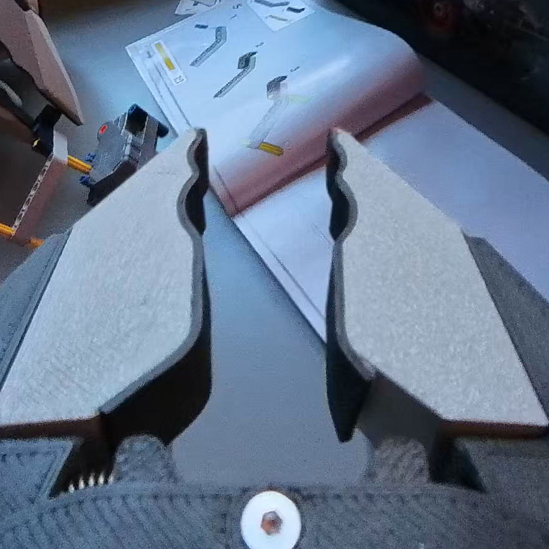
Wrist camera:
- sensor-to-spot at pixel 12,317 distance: 7.9 cm
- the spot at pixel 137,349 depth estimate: 7.5 cm
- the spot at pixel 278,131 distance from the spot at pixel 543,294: 13.8 cm
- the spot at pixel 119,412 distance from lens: 6.8 cm
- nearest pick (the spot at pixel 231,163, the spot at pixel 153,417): The spot at pixel 153,417
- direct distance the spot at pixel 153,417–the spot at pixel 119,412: 0.6 cm
